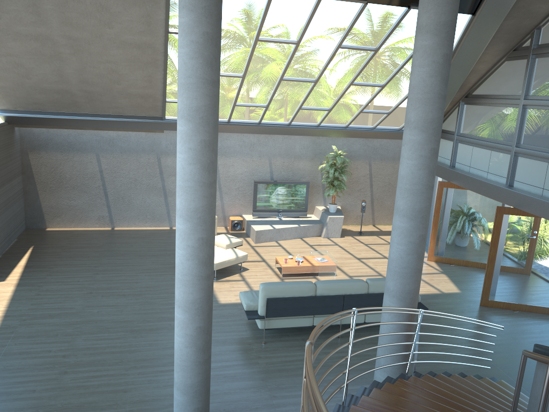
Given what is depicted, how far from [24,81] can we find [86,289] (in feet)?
13.9

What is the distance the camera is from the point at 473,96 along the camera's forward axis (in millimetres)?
10656

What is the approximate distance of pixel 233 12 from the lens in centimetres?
758

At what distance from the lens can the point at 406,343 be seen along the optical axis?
5057 mm

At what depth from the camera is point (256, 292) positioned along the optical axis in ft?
25.4

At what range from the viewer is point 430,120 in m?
4.76

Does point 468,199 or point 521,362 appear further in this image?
point 468,199

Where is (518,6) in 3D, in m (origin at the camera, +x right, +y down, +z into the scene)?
(4.06, -3.32, 7.93)

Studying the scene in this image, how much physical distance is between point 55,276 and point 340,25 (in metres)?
7.13

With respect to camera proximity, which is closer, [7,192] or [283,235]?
[7,192]

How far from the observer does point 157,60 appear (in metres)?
8.88

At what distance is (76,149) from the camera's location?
12028mm

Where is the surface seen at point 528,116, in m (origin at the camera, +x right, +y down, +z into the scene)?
(4.68, -1.64, 8.74)

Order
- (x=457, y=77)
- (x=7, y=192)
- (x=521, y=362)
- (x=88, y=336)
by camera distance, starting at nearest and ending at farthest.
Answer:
(x=521, y=362), (x=88, y=336), (x=457, y=77), (x=7, y=192)

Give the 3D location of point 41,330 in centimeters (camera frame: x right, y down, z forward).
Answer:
(-358, 191, 730)

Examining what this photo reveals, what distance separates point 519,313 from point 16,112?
36.5 ft

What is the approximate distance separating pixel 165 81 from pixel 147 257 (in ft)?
12.7

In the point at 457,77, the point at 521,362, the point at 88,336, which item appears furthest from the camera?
the point at 457,77

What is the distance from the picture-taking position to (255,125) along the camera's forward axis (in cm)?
1171

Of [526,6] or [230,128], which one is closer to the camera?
[526,6]

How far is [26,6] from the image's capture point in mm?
7227

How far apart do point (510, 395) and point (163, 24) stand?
741 centimetres

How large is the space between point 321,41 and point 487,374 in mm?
6032
